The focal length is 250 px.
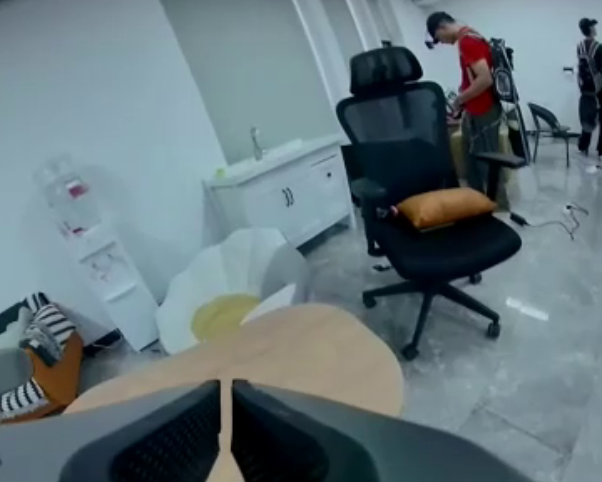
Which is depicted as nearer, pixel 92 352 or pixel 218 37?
pixel 92 352

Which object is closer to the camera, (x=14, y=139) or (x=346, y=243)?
(x=14, y=139)

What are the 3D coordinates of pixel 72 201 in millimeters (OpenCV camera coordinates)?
(-1198, -243, 994)

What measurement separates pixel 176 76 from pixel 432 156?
5.464 ft

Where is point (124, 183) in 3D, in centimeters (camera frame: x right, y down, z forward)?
(-112.5, -40.6, 136.7)

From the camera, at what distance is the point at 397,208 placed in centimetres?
113.9

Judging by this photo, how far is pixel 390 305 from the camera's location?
4.332 ft

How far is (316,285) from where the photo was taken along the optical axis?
1.662 metres

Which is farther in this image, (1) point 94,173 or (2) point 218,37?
(2) point 218,37

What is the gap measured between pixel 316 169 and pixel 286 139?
693 millimetres

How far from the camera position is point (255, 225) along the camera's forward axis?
5.159ft

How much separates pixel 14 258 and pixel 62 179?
2.239 ft

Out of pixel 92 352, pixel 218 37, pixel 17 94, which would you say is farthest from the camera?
pixel 218 37

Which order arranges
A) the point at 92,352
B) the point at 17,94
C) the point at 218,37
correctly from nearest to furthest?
the point at 17,94 < the point at 92,352 < the point at 218,37

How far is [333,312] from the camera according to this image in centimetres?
72.2

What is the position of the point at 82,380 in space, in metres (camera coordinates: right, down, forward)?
(-1.389, 0.936, 1.106)

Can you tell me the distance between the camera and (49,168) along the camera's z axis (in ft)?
2.967

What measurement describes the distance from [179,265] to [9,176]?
1.330 metres

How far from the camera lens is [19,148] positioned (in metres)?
0.876

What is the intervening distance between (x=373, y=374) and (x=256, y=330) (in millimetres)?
351

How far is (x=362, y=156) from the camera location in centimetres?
116.0

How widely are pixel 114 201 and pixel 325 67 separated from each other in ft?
8.249

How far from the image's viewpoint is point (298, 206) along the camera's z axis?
1778 millimetres
